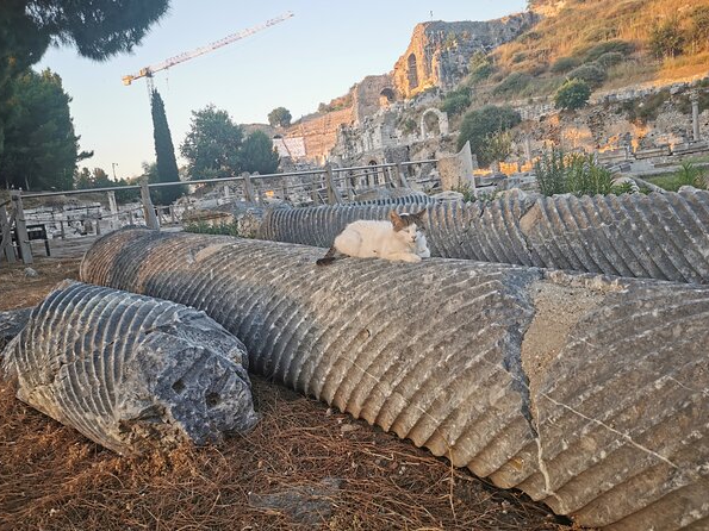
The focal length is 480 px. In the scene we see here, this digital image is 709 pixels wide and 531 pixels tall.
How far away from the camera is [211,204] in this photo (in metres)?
23.7

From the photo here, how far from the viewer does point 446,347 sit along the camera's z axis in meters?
2.02

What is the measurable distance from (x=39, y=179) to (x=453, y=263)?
101 ft

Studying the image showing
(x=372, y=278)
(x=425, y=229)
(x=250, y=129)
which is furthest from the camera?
(x=250, y=129)

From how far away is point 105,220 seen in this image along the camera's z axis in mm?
18697

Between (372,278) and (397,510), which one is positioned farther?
(372,278)

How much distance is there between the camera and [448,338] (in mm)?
2032

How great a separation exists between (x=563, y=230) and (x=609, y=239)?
305 mm

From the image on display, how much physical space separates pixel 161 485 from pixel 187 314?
0.86 meters

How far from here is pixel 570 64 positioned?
42.2 m

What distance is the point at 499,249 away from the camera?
3.60m

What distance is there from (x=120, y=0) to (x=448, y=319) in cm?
1171

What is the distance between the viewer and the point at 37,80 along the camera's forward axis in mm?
27288

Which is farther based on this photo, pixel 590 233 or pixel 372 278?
pixel 590 233

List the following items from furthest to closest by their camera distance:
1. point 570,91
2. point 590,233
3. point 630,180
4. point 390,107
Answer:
point 390,107
point 570,91
point 630,180
point 590,233

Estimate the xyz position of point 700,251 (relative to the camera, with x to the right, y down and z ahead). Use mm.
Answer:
(1886, -75, 2652)

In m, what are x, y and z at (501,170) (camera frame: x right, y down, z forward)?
(8.25, -5.34, 27.19)

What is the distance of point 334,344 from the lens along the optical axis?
8.09ft

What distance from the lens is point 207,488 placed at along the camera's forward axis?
1.93 m

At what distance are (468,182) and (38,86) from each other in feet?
81.5

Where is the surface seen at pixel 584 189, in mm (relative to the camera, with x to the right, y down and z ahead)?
(3882, -1279, 8177)

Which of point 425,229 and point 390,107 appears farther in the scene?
point 390,107

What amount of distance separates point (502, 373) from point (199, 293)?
7.69 feet
